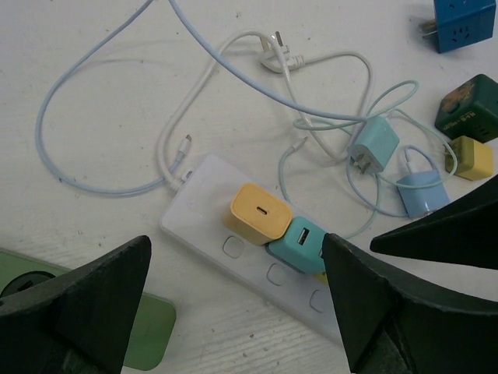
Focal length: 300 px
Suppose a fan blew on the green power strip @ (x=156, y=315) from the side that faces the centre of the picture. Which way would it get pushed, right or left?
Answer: left
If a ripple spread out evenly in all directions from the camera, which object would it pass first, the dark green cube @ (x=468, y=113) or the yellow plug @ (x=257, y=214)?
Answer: the yellow plug
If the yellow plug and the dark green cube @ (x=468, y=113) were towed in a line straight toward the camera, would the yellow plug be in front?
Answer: yes
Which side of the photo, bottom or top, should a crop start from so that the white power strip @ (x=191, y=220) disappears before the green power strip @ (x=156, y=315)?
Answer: top
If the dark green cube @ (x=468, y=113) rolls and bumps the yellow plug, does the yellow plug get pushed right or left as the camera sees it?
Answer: left
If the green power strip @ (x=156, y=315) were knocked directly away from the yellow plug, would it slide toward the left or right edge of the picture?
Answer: left
